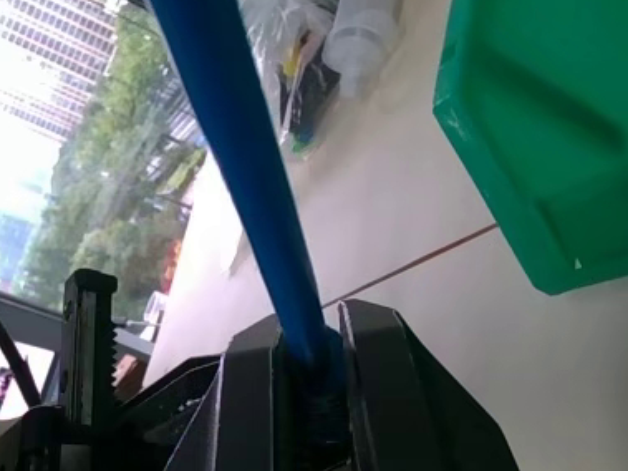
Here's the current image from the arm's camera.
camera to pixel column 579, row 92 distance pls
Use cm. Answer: 20.0
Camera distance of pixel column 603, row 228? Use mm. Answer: 181
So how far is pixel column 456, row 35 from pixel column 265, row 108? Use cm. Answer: 15.1
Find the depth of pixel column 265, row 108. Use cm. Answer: 6.5
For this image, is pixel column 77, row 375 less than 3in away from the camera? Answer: No.
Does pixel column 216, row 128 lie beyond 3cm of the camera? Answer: Yes.
